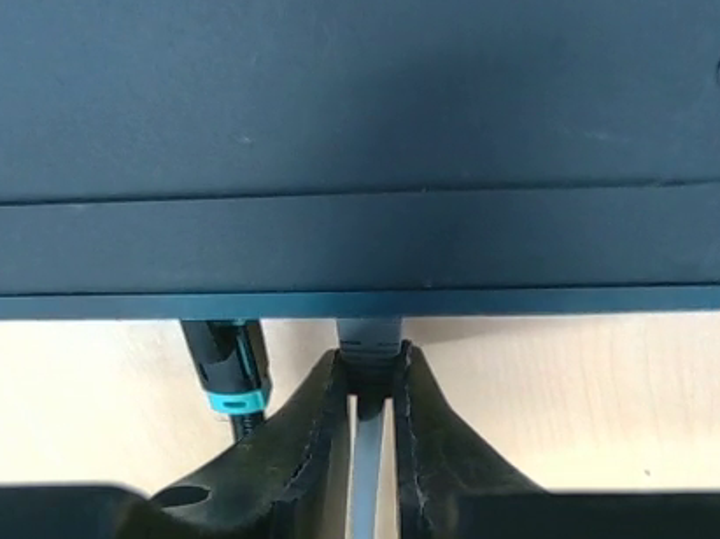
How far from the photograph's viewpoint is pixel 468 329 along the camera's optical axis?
0.156 meters

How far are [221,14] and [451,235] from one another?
0.138 ft

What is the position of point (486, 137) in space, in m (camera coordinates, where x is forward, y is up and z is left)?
(0.091, 0.018, -0.017)

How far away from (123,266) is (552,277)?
6.4 centimetres

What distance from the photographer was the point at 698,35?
82 millimetres

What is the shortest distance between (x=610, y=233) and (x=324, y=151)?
0.042m

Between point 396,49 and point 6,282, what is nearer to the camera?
point 396,49

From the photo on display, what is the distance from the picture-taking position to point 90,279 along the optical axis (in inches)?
4.29

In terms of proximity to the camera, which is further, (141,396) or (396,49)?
(141,396)

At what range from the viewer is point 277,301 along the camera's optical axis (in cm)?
10.7

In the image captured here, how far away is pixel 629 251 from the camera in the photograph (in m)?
0.097

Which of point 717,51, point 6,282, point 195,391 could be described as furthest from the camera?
point 195,391

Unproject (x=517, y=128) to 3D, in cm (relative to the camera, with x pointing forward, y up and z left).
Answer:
(9.0, 1.9, -2.1)

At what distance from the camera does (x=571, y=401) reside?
0.163m

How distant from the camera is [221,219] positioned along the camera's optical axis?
0.101 metres

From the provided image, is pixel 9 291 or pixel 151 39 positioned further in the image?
pixel 9 291

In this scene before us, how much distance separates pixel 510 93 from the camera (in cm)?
8.8

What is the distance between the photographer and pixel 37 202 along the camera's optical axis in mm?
104

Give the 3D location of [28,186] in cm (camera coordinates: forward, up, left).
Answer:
(10.3, 1.2, 4.8)

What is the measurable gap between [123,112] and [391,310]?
1.86 inches

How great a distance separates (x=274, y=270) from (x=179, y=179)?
0.019m

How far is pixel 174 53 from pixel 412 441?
6.0 cm

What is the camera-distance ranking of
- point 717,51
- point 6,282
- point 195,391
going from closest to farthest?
point 717,51 < point 6,282 < point 195,391
